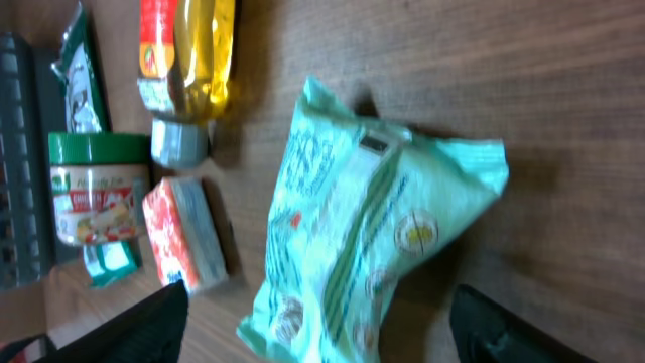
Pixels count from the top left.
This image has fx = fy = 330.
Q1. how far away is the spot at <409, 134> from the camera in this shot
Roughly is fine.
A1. The spot at <409, 134> sits about 0.11 meters away.

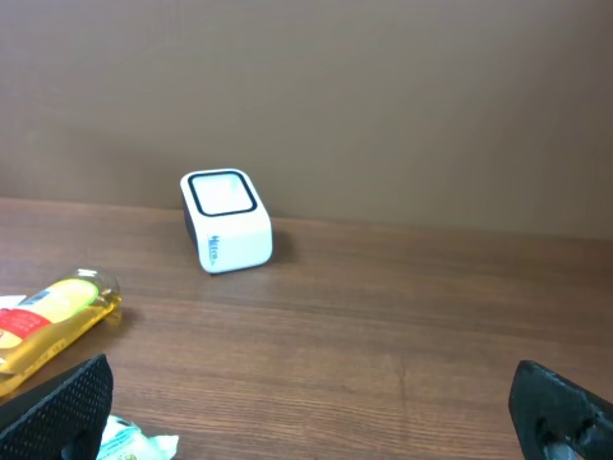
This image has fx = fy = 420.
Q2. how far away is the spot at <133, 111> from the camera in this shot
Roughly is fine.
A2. The spot at <133, 111> sits about 0.58 meters away.

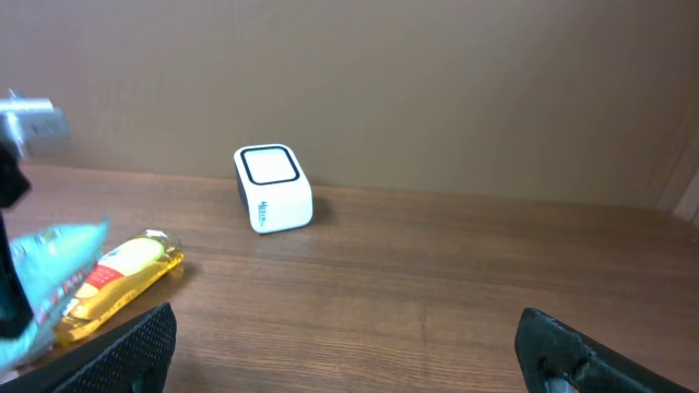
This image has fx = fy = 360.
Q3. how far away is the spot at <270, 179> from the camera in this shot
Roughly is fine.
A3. The spot at <270, 179> sits about 0.48 meters away.

